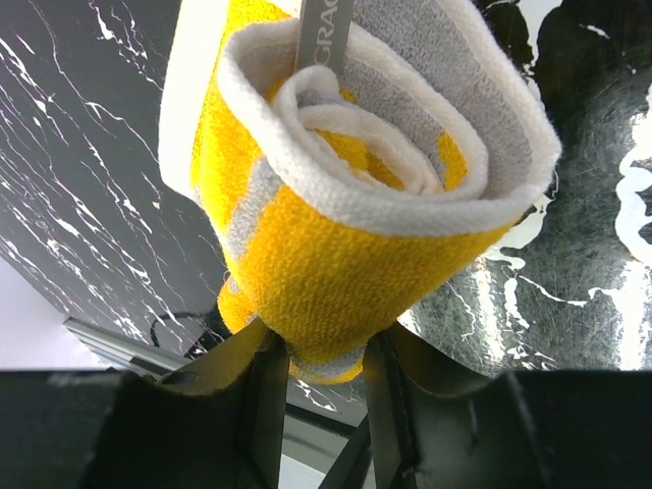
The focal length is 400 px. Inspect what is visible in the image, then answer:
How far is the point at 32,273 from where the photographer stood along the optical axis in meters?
0.528

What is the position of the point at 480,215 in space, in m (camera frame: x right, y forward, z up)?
(0.027, 0.071, 0.006)

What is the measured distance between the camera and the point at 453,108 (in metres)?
0.089

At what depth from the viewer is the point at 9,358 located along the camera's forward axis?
2.027ft

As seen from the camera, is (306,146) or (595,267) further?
(595,267)

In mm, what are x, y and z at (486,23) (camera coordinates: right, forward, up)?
(37, 93, 53)

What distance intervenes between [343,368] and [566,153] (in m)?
0.089

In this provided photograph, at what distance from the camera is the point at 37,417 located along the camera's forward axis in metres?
0.032

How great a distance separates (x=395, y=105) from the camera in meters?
0.090

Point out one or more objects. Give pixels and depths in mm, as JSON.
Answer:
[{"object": "bright orange towel", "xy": [336, 194], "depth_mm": 69}]

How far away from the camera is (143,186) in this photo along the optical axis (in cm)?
22.6

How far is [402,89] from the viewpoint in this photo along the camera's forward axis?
89 mm

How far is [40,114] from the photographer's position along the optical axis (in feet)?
0.752

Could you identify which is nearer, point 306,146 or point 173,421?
point 173,421

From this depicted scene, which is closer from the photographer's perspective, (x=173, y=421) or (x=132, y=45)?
(x=173, y=421)

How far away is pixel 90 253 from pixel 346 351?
0.322 meters

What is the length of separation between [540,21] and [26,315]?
0.772m

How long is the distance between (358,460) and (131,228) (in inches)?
8.29
